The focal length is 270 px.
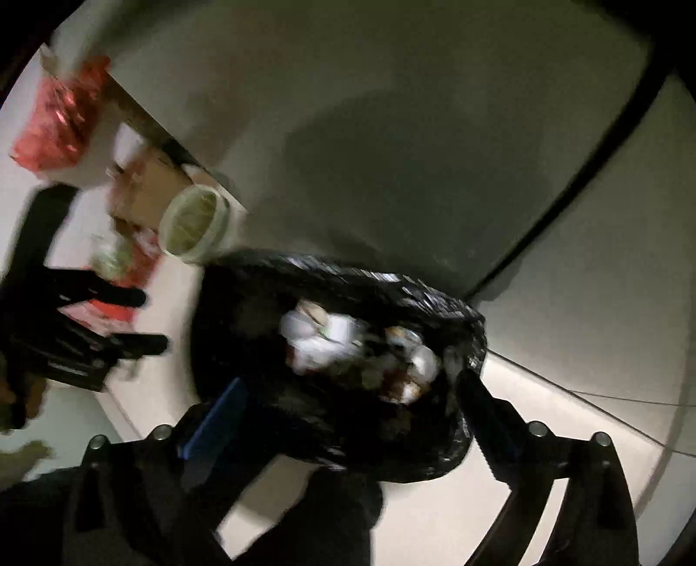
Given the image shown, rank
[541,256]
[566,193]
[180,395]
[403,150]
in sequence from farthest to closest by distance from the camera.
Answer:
[180,395] > [541,256] > [403,150] > [566,193]

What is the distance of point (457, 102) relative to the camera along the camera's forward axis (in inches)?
3.32

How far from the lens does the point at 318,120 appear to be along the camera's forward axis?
0.460 ft

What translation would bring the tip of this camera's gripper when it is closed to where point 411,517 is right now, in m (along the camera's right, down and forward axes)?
(0.136, 0.454, 0.324)

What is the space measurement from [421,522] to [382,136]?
0.699 m

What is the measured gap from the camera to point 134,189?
65.7 cm

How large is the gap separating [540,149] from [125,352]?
0.818 feet

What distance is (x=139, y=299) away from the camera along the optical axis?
0.630ft

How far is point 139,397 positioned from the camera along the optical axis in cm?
72.8

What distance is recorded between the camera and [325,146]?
0.557 ft

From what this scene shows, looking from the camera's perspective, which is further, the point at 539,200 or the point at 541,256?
the point at 541,256

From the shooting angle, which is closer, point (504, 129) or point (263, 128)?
point (504, 129)

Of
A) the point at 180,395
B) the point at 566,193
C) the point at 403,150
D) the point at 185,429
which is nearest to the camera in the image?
the point at 185,429

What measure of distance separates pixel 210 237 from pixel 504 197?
863 mm

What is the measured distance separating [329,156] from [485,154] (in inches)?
4.60

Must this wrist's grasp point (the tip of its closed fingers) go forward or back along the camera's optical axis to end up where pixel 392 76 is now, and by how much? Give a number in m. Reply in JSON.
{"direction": "back", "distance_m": 0.044}

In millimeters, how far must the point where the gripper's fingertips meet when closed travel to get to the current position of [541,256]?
164

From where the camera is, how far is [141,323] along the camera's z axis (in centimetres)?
81.2

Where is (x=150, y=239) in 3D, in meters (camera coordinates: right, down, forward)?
(-0.813, -0.251, 0.836)

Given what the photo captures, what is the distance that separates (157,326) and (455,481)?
3.387ft

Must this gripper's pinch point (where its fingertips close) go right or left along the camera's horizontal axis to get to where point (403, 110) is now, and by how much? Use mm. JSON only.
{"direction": "right", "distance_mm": 25}

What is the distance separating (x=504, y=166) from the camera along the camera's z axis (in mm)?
110

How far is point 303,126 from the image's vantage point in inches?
5.99

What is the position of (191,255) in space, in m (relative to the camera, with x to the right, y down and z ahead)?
(-0.534, -0.155, 0.771)

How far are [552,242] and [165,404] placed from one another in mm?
1023

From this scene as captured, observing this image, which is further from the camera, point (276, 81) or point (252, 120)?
point (252, 120)

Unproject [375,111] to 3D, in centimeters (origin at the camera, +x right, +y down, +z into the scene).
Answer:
(1.2, -10.0, 11.4)
